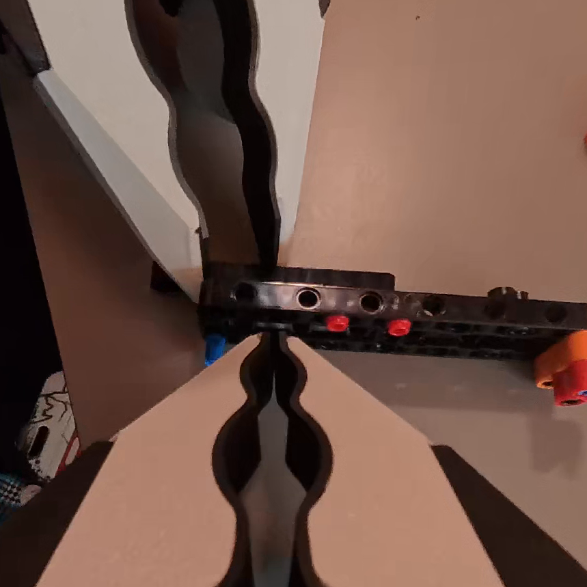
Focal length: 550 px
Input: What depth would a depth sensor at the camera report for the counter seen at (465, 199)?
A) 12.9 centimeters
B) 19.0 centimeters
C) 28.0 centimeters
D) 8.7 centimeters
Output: B) 19.0 centimeters
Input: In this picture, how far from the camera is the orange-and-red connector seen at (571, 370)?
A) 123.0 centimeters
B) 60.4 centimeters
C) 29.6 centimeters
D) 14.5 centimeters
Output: D) 14.5 centimeters
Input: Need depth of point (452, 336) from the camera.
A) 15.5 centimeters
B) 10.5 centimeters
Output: A) 15.5 centimeters
